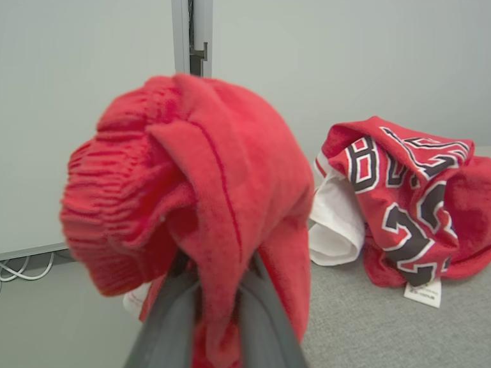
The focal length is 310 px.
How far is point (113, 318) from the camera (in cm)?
66.5
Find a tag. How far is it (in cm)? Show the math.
Pixel: (424, 294)
Edges: (404, 292), (440, 292)
Size in the image = 440 - 404 = 36 px
Physical size ≈ 2.8 cm
Depth = focal length × physical size / size in the image = 310 × 2.8 / 36 = 24.1 cm
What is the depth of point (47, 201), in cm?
68.0
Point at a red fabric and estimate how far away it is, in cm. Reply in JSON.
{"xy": [430, 190], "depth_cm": 22.0}
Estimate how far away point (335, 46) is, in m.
0.685
